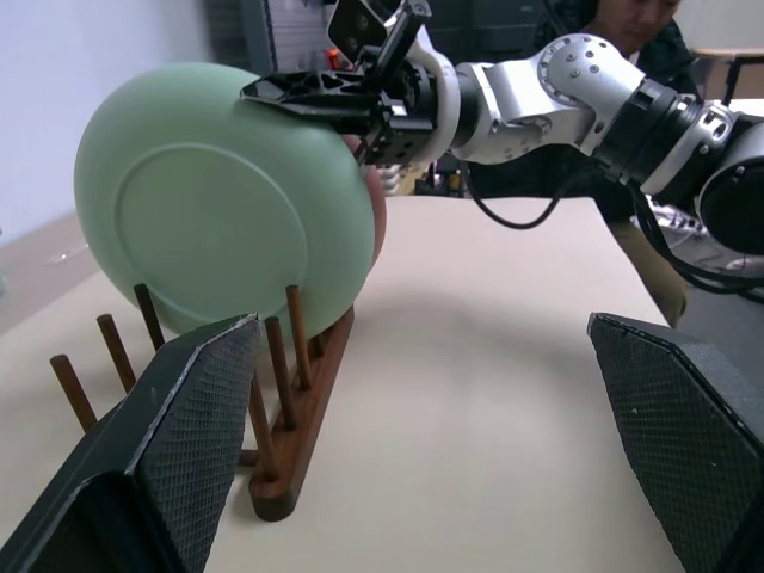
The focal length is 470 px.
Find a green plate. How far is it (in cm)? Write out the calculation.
Position in the image: (219, 199)
Edge pixels: (75, 196), (369, 201)
Span in pixels = √((369 - 75)² + (201 - 196)²) = 294 px
True span ≈ 17.8 cm
Depth = focal length × true span / span in pixels = 470 × 17.8 / 294 = 28.5 cm
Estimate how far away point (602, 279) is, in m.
0.45
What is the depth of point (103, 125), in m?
0.26
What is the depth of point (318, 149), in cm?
25.9
